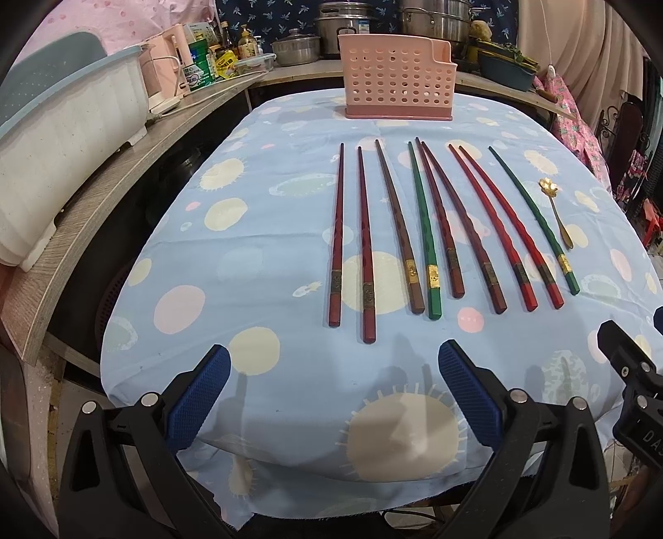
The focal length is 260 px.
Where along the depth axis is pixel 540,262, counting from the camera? Approx. 0.16 metres
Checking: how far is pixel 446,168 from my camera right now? Approx. 0.25 metres
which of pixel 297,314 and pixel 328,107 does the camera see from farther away Pixel 328,107
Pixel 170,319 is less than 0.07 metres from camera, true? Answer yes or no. No
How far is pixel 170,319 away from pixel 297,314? Approx. 0.10 metres
